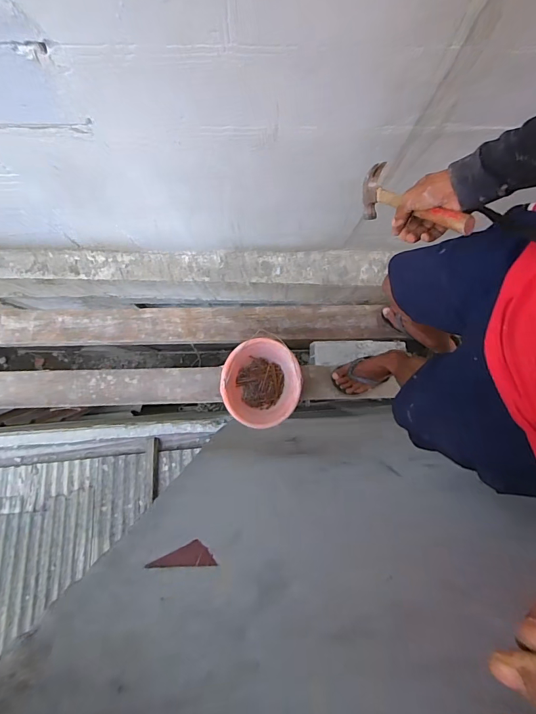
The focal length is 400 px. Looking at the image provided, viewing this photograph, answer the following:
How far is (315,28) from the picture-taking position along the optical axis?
528 mm

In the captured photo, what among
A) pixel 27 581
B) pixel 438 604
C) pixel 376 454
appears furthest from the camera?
pixel 27 581

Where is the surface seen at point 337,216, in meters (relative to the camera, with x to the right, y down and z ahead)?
(0.204, -0.428, 1.130)

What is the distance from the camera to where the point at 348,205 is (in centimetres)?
106.1

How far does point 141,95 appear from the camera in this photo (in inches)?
25.97

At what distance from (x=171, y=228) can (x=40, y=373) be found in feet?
1.994

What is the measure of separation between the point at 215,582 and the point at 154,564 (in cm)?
9.4

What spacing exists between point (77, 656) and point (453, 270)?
649 millimetres

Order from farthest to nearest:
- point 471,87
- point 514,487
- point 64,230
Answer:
1. point 64,230
2. point 471,87
3. point 514,487

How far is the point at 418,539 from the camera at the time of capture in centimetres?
55.2

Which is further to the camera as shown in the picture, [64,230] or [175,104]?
[64,230]

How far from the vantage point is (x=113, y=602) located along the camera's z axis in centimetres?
42.9

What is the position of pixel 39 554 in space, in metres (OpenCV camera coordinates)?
(-1.318, 1.095, 2.409)

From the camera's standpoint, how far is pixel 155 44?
550 mm

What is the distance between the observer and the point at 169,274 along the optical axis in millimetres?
1504

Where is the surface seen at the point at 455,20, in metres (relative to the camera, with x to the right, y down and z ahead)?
(0.273, -0.494, 0.522)

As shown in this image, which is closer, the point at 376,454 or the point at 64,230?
the point at 376,454

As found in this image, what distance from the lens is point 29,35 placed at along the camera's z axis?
53.1cm

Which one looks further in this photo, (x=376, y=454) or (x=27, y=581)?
(x=27, y=581)

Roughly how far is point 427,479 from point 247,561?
1.553ft

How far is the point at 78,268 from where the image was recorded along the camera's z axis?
147.5cm

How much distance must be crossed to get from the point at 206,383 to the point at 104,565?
2.450ft

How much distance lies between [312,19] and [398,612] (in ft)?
2.386
